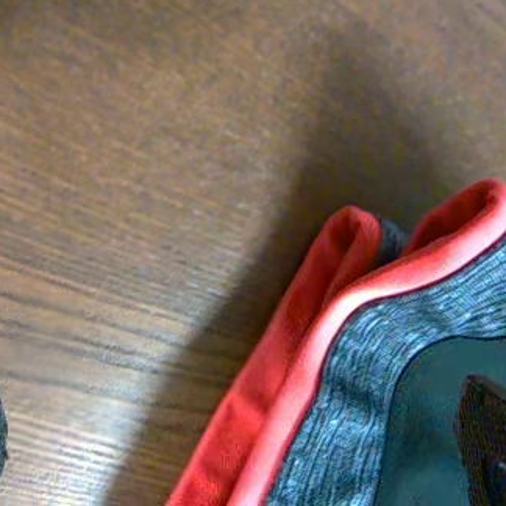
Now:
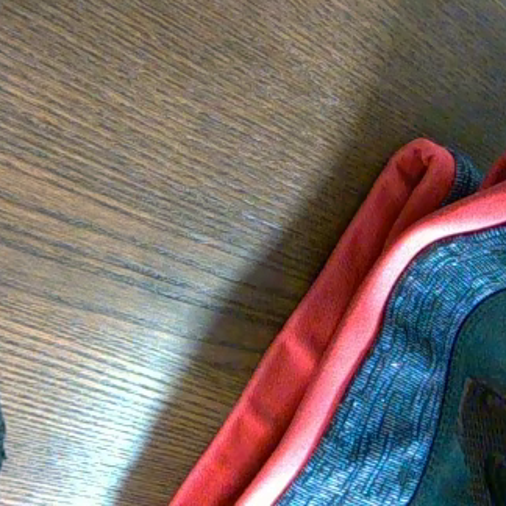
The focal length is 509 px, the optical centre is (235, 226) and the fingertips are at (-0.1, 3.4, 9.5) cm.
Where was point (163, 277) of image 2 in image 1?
[111, 346]
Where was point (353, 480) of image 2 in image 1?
out of view
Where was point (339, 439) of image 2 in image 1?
[282, 498]
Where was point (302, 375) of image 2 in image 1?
[249, 433]
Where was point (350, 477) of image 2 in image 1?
out of view
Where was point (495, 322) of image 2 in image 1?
[430, 373]
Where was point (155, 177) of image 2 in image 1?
[101, 254]
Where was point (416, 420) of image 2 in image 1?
[357, 473]
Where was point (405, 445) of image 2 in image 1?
[348, 499]
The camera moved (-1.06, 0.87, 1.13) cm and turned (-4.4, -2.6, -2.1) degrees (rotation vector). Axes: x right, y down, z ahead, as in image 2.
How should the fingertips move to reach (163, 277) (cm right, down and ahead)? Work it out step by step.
Match in image 1: (111, 346)
Lens distortion: small
Corrected for the turn = (111, 346) rotated by (4.4, 2.6, 2.1) degrees = (133, 300)
Shift in x = 133 - 163 = -30 px
Pixels from centre = 133 - 235 = -102 px
Depth = (focal length * move right - pixels from centre * move ahead) / shift = (509 * (-1.06) - (-102) * 1.13) / (-30) = (-539.54 - (-115.26)) / (-30) = -424.28 / (-30) = 14.1 cm
Right of the camera = (x - centre x) * depth / focal length = (163 - 235) * 14.1 / 509 = -2.0 cm
Down from the camera = (y - centre y) * depth / focal length = (277 - 226) * 14.1 / 509 = 1.4 cm
Offset = (right, down, depth) - fingertips = (-2.0, 1.4, 14.1) - (-0.1, 3.4, 9.5) = (-1.9, -2.0, 4.6) cm
Between the fingers? no
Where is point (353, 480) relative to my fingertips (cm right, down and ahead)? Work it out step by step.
Match in image 1: out of view, so can't triangulate
Estimated depth ~ 13.6 cm
Right of the camera = (x - centre x) * depth / focal length = (353 - 235) * 13.6 / 509 = 3.2 cm
Down from the camera = (y - centre y) * depth / focal length = (480 - 226) * 13.6 / 509 = 6.8 cm
Offset = (right, down, depth) - fingertips = (3.2, 6.8, 13.6) - (-0.1, 3.4, 9.5) = (3.3, 3.4, 4.1) cm
Between the fingers? no
